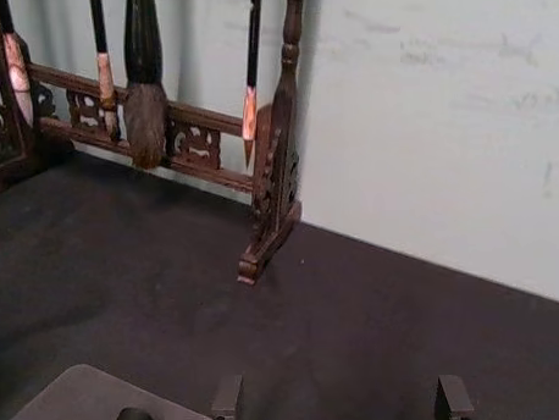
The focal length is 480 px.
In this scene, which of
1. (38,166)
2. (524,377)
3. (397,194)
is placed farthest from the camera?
(38,166)

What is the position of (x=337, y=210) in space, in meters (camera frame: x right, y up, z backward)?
(0.051, -0.001, -0.418)

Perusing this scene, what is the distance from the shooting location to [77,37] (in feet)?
1.512

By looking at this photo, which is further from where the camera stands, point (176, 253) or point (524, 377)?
point (176, 253)

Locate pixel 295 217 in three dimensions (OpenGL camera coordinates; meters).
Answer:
(0.015, -0.007, -0.428)

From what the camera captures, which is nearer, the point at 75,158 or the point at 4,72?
the point at 4,72

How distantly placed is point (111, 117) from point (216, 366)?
0.215 meters

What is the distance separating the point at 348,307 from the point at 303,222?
11.1 centimetres

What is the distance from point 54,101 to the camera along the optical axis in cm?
48.1

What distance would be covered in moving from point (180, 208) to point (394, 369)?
241 mm

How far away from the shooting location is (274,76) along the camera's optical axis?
0.388 m

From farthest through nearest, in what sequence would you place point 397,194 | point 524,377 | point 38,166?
point 38,166 > point 397,194 > point 524,377

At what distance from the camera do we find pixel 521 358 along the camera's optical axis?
312 millimetres

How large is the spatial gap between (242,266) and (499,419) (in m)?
0.200

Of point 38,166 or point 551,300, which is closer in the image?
point 551,300

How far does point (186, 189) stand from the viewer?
0.470m

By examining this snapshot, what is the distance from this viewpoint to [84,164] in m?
0.496

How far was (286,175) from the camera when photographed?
0.366 metres

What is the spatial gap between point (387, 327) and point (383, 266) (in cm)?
6.9

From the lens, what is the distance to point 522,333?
13.10 inches

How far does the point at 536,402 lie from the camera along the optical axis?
283 millimetres

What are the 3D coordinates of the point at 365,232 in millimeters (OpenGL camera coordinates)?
(75, -20, -415)

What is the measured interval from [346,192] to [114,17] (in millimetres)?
249
